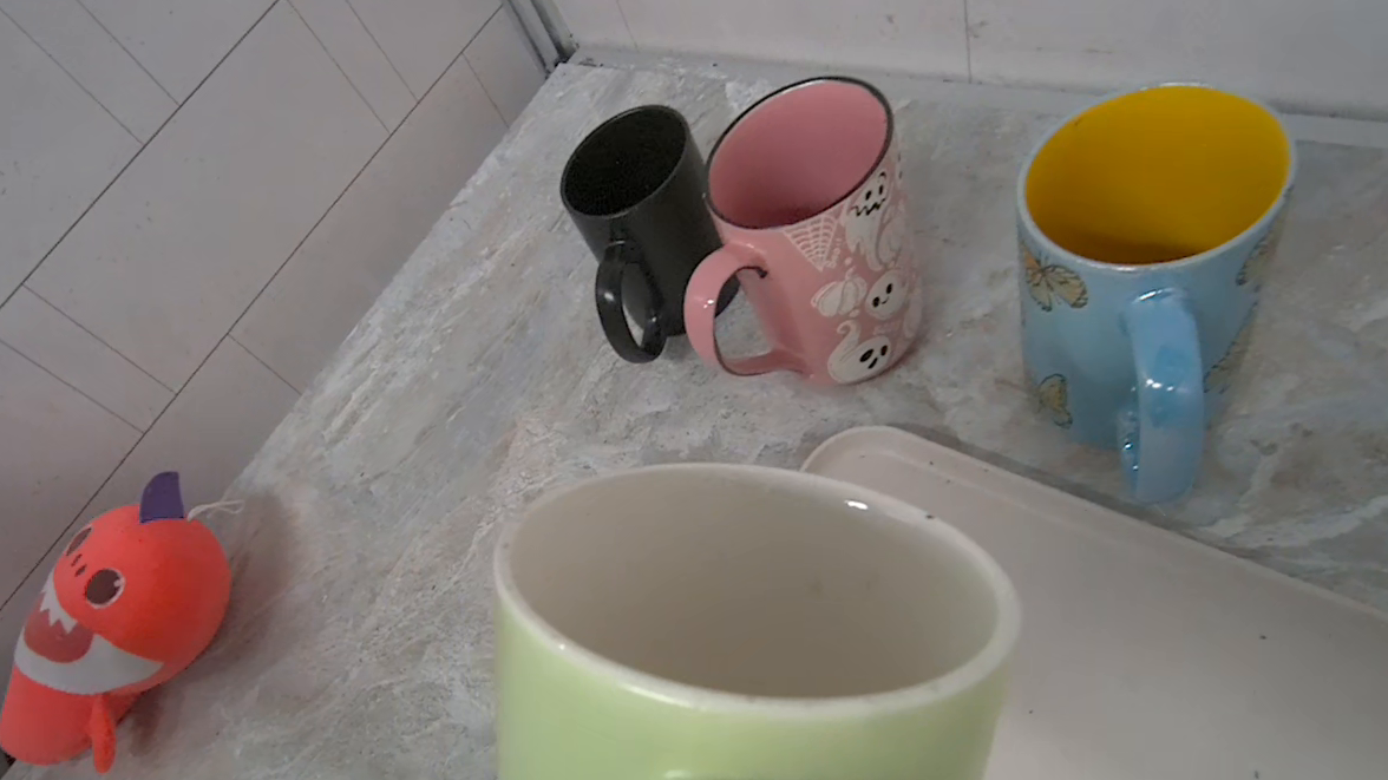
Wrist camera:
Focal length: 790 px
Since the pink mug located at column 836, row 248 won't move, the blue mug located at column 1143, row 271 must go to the left in the image to meet it.
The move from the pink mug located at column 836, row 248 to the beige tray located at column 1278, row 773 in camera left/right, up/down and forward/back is 5.5 inches right, 7.6 inches down and 2.7 inches back.
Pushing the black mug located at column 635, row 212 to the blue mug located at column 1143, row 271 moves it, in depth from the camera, closer
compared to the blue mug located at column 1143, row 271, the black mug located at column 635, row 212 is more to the left in this shot.
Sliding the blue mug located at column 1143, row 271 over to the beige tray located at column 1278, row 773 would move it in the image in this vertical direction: down.
